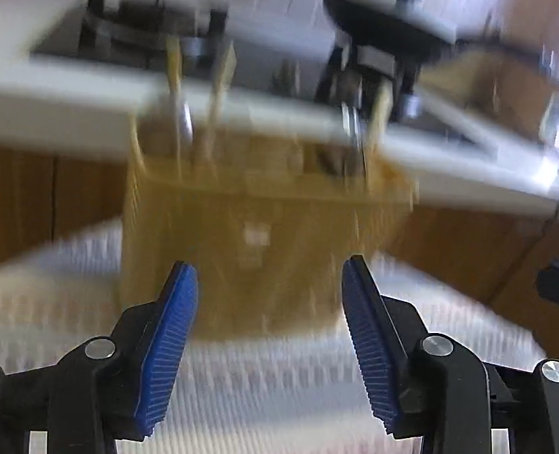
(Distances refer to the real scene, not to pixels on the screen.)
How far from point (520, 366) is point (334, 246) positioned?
0.951ft

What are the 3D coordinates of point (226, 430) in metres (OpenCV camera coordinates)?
(-0.033, 0.135, 0.245)

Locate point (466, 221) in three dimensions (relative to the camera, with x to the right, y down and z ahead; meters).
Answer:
(0.300, -0.003, 0.610)

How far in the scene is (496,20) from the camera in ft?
3.480

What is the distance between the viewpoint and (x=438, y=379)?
7.3 cm

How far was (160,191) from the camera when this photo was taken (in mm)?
196

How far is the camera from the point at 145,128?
0.230 m

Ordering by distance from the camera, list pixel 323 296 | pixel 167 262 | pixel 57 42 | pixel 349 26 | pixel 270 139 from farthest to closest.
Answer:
pixel 349 26 → pixel 57 42 → pixel 323 296 → pixel 270 139 → pixel 167 262

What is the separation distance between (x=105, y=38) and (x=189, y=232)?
384mm

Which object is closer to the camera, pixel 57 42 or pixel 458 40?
pixel 57 42

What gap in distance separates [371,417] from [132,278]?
0.660 feet

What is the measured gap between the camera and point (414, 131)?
0.576 meters

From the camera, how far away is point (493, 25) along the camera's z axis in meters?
1.072

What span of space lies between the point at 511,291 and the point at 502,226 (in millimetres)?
294

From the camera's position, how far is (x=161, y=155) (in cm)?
24.2

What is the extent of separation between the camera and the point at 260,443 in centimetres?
24.4

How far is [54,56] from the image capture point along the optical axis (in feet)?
1.147

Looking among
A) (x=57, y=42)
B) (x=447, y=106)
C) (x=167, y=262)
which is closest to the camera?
(x=167, y=262)

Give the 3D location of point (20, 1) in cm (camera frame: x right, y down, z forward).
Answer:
(-45.2, -37.3, 52.1)

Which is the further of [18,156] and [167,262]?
[18,156]

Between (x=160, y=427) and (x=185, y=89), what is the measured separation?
313mm

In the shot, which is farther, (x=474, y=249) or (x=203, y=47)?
(x=474, y=249)

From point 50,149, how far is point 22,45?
16.0 cm
